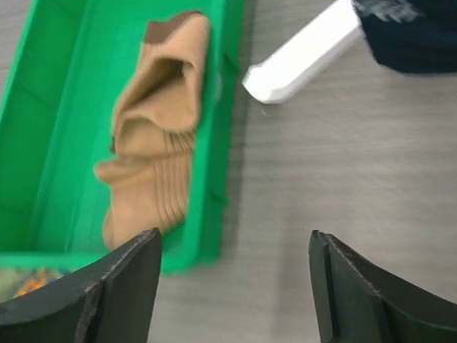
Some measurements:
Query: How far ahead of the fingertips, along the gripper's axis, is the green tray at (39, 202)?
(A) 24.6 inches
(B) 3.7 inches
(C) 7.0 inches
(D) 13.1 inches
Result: (C)
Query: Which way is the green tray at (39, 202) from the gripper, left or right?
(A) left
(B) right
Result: (A)
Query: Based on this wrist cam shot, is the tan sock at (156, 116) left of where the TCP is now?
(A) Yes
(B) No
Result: (A)
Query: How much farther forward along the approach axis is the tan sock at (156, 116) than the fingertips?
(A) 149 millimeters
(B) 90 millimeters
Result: (A)
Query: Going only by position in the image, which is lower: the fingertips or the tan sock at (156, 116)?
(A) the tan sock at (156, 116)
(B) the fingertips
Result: (B)
